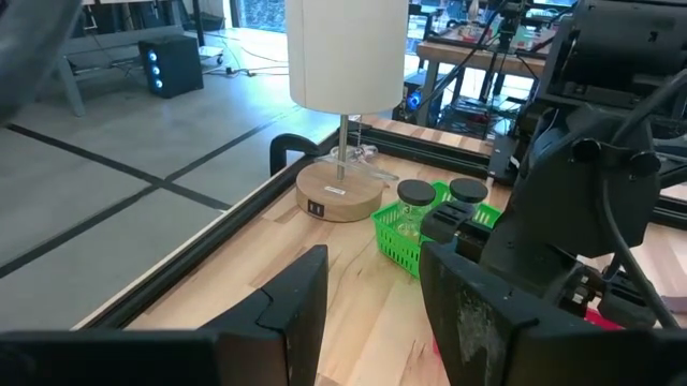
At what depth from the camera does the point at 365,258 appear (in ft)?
1.50

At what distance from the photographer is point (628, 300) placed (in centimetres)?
24.3

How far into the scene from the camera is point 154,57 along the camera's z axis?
3194mm

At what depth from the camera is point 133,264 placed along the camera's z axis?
154.8 cm

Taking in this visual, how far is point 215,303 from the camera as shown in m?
0.38

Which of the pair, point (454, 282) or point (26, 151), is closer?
point (454, 282)

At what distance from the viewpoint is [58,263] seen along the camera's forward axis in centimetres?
152.8

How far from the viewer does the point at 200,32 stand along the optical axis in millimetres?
4322

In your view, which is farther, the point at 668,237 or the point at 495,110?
the point at 495,110

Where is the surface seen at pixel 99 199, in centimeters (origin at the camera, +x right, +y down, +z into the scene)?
(-138.9, 2.1, 194.0)

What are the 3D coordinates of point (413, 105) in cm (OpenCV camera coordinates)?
(47.7, -63.6, 243.2)

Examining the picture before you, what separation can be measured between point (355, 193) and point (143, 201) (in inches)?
72.46

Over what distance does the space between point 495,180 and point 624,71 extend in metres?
0.46

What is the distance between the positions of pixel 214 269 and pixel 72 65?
3.69 m

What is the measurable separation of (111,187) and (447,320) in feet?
7.96

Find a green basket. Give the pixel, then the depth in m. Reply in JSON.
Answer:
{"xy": [398, 248], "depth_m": 0.432}

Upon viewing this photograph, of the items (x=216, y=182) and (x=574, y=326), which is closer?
(x=574, y=326)

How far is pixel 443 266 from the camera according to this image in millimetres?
87
